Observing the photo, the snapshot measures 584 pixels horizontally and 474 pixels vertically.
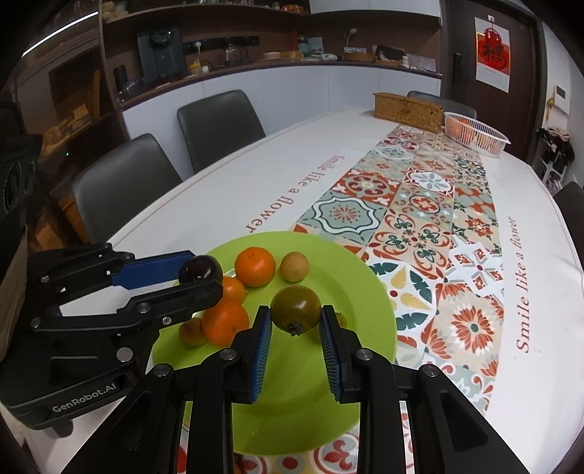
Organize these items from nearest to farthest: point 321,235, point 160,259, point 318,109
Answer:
point 160,259
point 321,235
point 318,109

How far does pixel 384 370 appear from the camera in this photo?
6.6 centimetres

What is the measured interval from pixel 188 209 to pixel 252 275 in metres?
0.232

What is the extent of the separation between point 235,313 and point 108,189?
732mm

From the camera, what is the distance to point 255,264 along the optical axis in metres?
0.208

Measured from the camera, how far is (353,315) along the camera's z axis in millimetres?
186

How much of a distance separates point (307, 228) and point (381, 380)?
0.241m

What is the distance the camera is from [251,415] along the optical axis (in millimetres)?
134

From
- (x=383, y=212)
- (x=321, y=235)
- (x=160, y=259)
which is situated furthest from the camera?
(x=383, y=212)

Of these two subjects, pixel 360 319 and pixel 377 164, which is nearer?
pixel 360 319

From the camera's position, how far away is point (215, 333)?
0.528ft

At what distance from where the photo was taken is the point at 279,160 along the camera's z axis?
45.1cm

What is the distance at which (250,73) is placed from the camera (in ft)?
2.951

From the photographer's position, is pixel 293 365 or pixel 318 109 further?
pixel 318 109

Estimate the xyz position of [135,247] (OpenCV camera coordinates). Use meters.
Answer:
(-0.265, -0.007, 0.305)

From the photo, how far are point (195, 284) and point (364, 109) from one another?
3.354ft

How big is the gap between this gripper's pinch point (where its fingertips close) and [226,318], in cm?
6.8

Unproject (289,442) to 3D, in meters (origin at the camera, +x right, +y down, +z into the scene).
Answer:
(-0.004, 0.132, 0.113)

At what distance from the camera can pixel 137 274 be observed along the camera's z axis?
0.116 metres

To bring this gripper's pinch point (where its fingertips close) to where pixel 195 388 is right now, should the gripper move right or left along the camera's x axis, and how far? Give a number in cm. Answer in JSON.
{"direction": "left", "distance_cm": 3.4}

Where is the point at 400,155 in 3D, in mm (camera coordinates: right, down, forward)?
(239, -218, 440)

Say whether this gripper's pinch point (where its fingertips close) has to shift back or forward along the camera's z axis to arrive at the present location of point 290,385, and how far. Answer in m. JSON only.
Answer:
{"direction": "forward", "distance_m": 0.027}

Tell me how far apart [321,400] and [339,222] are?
21.6cm

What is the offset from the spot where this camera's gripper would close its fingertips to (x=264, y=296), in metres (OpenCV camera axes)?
(-0.031, 0.008, 0.088)

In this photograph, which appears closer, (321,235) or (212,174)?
(321,235)

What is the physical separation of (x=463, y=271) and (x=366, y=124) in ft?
1.984

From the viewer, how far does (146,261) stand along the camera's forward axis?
0.392 ft
